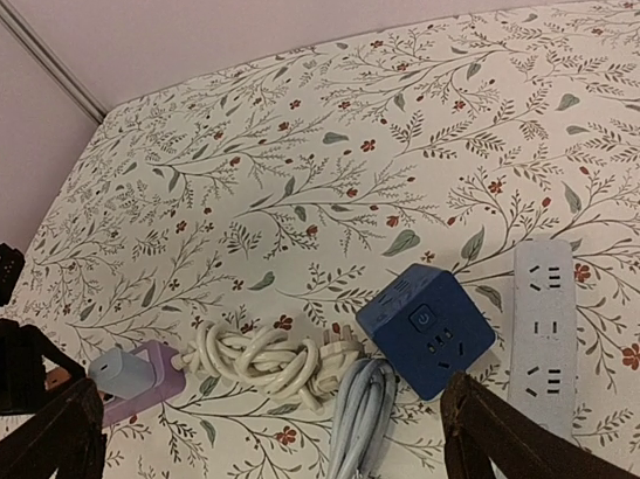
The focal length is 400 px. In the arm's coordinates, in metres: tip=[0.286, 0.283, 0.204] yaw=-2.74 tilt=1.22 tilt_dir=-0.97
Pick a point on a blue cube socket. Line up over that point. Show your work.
Blue cube socket: at (425, 324)
Where the gripper would land: (408, 447)
Error right in the image ≈ 0.033 m
Error up in the image ≈ 0.060 m
Image right, in the arm's axes = (cos(yaw), sin(yaw)) = (cos(-2.74), sin(-2.74)) = (-0.920, -0.391)
Image up, in the arm's axes = (-sin(yaw), cos(yaw)) = (0.391, -0.920)
Move = error right × image right + error up × image up = 0.033 × (-0.920, -0.391) + 0.060 × (0.391, -0.920) = (-0.007, -0.068) m
New position = tip + move = (0.286, 0.283) + (-0.007, -0.068) = (0.279, 0.215) m
Distance to move = √((-0.007)² + (-0.068)²) = 0.068 m
Already lined up (within 0.02 m)? 0.068 ≥ 0.02, so no
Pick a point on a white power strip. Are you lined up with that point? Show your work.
White power strip: at (544, 328)
Where the gripper would land: (408, 447)
Error right in the image ≈ 0.105 m
Error up in the image ≈ 0.048 m
Image right, in the arm's axes = (cos(yaw), sin(yaw)) = (cos(-2.74), sin(-2.74)) = (-0.920, -0.391)
Image up, in the arm's axes = (-sin(yaw), cos(yaw)) = (0.391, -0.920)
Move = error right × image right + error up × image up = 0.105 × (-0.920, -0.391) + 0.048 × (0.391, -0.920) = (-0.078, -0.085) m
New position = tip + move = (0.286, 0.283) + (-0.078, -0.085) = (0.208, 0.198) m
Distance to move = √((-0.078)² + (-0.085)²) = 0.115 m
Lined up (within 0.02 m)? 0.115 ≥ 0.02, so no
